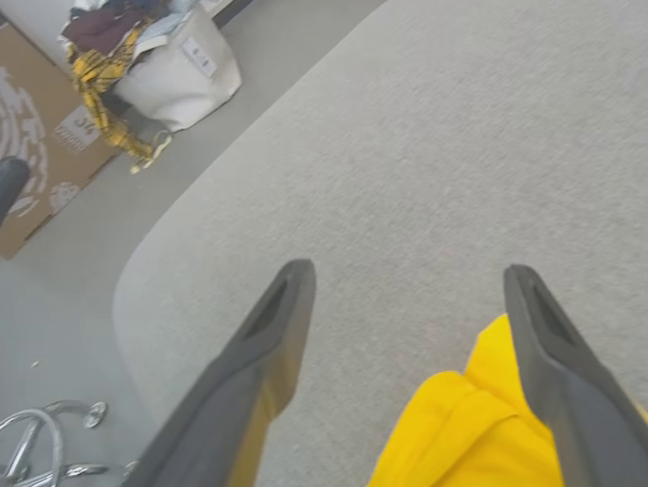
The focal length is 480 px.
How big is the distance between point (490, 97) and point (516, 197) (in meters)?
0.098

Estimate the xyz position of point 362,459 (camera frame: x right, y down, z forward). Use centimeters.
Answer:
(2.0, 10.5, 23.6)

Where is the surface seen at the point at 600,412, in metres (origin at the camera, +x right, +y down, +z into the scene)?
(0.041, 0.025, 0.066)

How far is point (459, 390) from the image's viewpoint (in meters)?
0.217

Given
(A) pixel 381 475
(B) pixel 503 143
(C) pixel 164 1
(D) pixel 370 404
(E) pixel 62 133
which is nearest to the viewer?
(A) pixel 381 475

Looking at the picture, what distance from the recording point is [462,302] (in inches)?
9.68

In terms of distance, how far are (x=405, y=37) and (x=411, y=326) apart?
11.48 inches

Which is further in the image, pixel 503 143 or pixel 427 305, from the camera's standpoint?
pixel 503 143

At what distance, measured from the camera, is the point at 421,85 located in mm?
369

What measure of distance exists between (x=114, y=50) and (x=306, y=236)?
1.175 metres

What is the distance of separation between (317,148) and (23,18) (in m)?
1.482

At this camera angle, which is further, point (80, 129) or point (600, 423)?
point (80, 129)

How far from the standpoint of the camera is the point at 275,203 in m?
0.383

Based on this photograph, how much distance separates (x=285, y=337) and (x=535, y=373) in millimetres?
44

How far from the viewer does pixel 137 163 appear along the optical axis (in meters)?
1.534

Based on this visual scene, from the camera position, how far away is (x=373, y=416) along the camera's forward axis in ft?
0.799

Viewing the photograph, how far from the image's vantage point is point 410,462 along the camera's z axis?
0.701 ft

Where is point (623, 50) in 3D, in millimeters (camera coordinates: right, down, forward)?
(195, -127, 287)

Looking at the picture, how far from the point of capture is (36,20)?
1.490 meters

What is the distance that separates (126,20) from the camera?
1271 mm

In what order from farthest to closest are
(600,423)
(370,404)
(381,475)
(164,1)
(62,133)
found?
(62,133), (164,1), (370,404), (381,475), (600,423)

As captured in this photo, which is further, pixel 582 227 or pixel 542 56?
pixel 542 56

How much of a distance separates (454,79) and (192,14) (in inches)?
43.17
